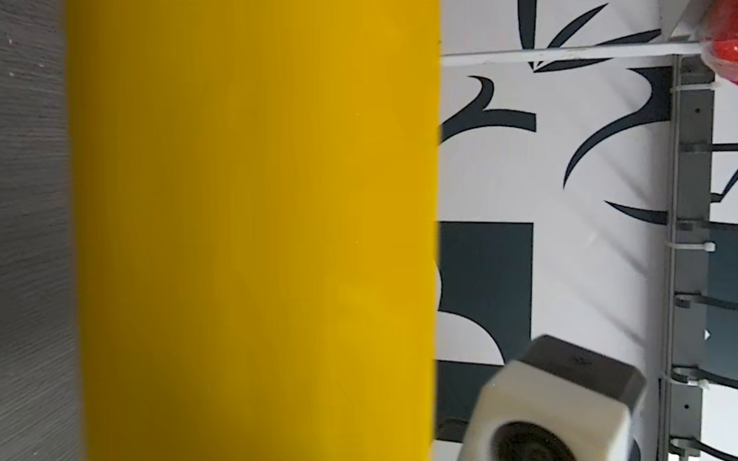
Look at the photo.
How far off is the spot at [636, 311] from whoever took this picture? 27.8 inches, roughly.
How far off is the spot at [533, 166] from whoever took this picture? 27.7 inches, roughly.
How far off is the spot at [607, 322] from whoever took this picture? 28.0 inches, roughly.
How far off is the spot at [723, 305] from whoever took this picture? 25.2 inches, roughly.
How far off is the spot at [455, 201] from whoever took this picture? 28.3 inches, roughly.
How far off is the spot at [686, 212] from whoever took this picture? 26.1 inches, roughly.
